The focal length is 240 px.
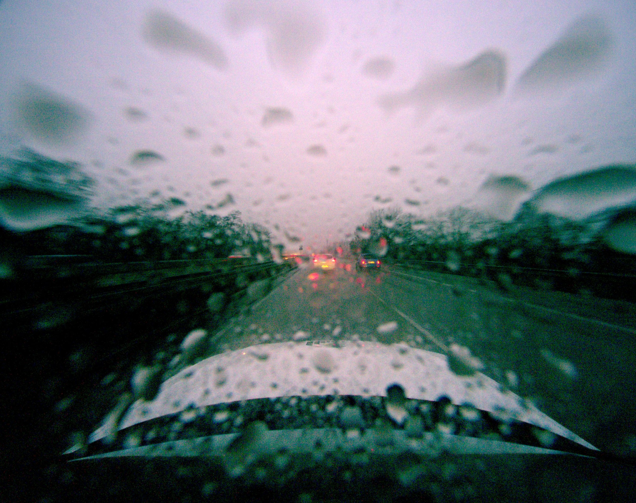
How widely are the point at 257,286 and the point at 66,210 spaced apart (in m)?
20.3

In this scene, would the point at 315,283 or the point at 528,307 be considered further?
the point at 315,283

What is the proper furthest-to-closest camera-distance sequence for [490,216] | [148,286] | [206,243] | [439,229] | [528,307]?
1. [206,243]
2. [439,229]
3. [490,216]
4. [528,307]
5. [148,286]

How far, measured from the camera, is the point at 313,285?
56.2 ft

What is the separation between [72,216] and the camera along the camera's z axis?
21100 millimetres

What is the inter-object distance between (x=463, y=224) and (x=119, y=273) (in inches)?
1143

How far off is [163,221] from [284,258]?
17980 mm

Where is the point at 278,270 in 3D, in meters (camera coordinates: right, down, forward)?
(-3.72, 1.70, 20.27)

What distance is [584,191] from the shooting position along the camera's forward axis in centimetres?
1914

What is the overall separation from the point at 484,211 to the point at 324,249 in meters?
12.6

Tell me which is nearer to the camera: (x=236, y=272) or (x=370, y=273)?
(x=236, y=272)

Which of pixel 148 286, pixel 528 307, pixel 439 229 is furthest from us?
pixel 439 229

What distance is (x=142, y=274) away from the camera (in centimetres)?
549

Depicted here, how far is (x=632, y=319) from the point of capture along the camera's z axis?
5.09 meters

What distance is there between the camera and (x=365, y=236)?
1813 cm

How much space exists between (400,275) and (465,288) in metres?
7.82

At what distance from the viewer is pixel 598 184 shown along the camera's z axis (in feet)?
60.0

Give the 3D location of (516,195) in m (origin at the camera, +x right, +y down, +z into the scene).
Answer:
(13.64, -3.76, 16.76)

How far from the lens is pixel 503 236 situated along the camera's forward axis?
60.9 feet

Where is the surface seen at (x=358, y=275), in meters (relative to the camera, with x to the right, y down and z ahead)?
(2.69, 1.89, 17.95)

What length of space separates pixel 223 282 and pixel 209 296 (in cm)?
391

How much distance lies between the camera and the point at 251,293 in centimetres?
940

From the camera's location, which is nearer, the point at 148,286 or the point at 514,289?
the point at 148,286
